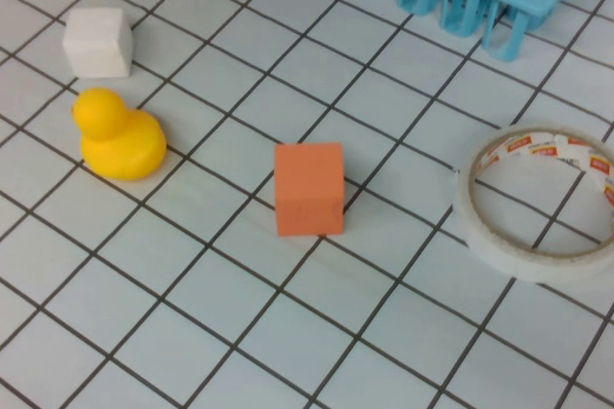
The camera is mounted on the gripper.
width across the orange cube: 1.4 in
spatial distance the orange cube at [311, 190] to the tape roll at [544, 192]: 5.5 in
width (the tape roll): 3.6 in
